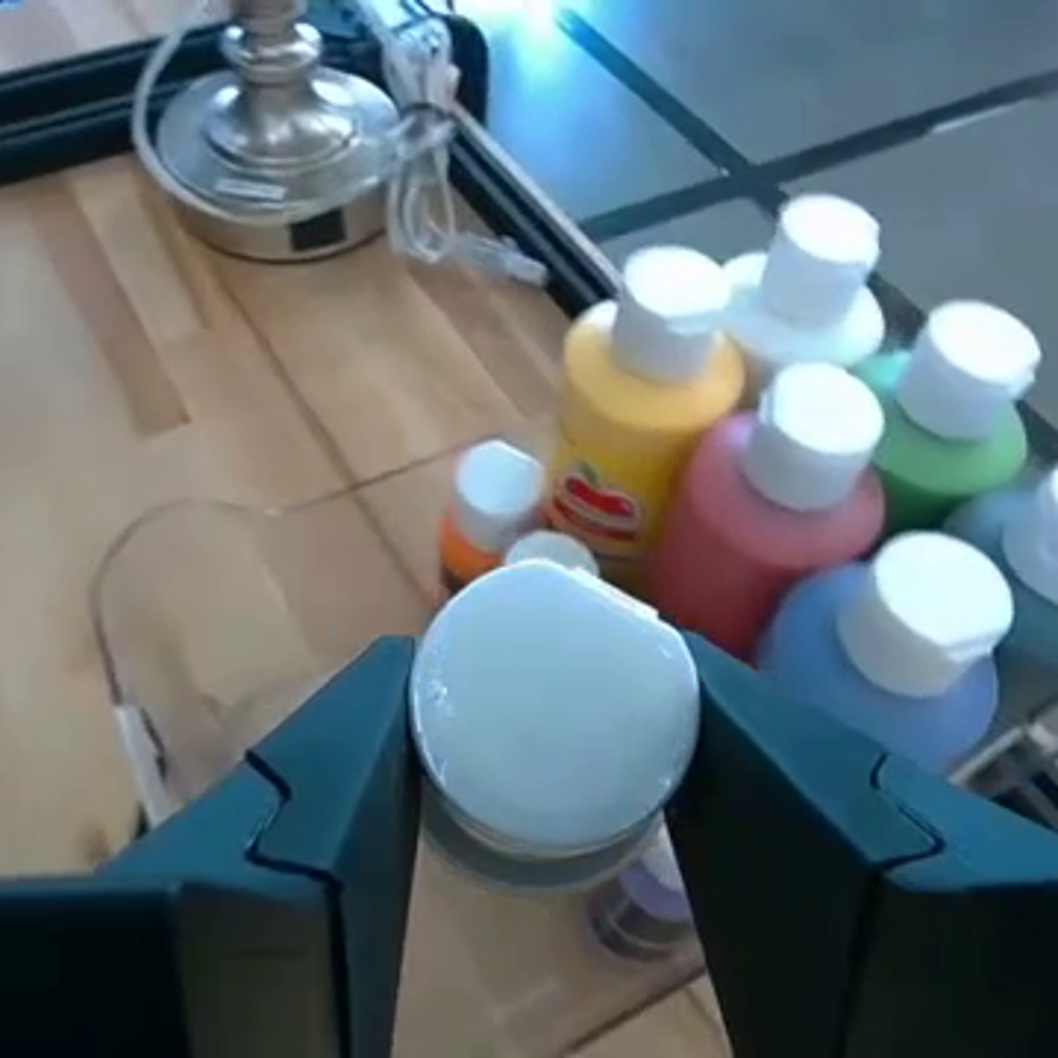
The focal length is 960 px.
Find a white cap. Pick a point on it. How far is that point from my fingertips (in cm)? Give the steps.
Where the fingertips would meet: pixel (557, 685), depth ≈ 10.9 cm
White cap: pixel (924, 621), depth ≈ 18.1 cm
Forward = object depth - fingertip depth = 18.1 - 10.9 = 7.2 cm
Right of the fingertips ≈ 7.7 cm
Down from the fingertips ≈ 0.0 cm
Straight-line distance = √(forward² + right² + down²) = √(7.2² + 7.7² + 0.0²) = 10.5 cm
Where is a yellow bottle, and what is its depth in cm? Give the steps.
Location: (650, 357)
Edge pixels: (564, 363), (696, 440)
Apparent size = √((696 - 564)² + (440 - 363)²) = 153 px
Actual size ≈ 4.1 cm
Depth = focal length × actual size / apparent size = 960 × 4.1 / 153 = 25.7 cm
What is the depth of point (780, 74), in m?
2.167
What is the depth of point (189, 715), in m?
0.340
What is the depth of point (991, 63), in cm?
224.3
